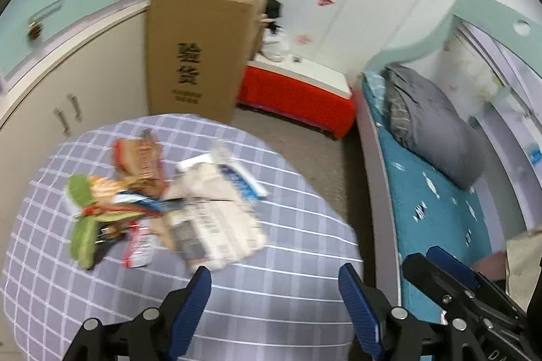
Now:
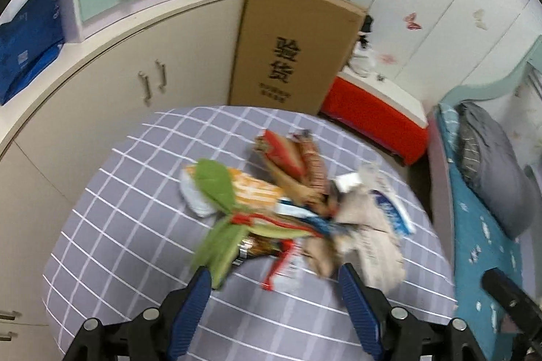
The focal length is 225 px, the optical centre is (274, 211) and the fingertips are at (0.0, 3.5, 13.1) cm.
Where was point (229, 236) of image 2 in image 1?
[83, 226]
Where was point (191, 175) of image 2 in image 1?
[69, 188]
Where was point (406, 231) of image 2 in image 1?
[256, 195]
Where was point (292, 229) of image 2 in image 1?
[123, 211]
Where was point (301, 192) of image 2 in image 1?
[127, 182]
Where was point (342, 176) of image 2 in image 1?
[189, 159]
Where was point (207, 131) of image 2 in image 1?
[89, 151]
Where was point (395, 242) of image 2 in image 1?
[246, 208]
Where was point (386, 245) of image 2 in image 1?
[234, 213]
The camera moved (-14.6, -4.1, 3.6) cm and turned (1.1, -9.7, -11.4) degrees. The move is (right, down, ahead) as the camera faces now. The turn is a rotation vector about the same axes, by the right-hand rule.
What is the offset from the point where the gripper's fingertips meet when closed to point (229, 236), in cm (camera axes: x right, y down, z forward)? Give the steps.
Match in image 1: (83, 226)
Lens distortion: too large to triangulate
Estimated depth: about 18.6 cm
Right of the camera = (x - centre x) * depth / focal length = (229 - 274) * 18.6 / 225 = -3.7 cm
Down from the camera = (y - centre y) * depth / focal length = (236 - 211) * 18.6 / 225 = 2.1 cm
From the fingertips = (right, down, depth) - fingertips = (-3.7, 2.1, 18.6) - (0.0, 3.5, 13.1) = (-3.7, -1.4, 5.5) cm
If I closed now, would that point be between the fingertips? no
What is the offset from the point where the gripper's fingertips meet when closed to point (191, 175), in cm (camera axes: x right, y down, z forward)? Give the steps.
Match in image 1: (69, 188)
Lens distortion: too large to triangulate
Estimated depth: about 21.9 cm
Right of the camera: about -8.5 cm
Down from the camera: about -3.7 cm
From the fingertips = (right, down, depth) - fingertips = (-8.5, -3.7, 21.9) - (0.0, 3.5, 13.1) = (-8.5, -7.2, 8.8) cm
If I closed now, would that point be between the fingertips? no
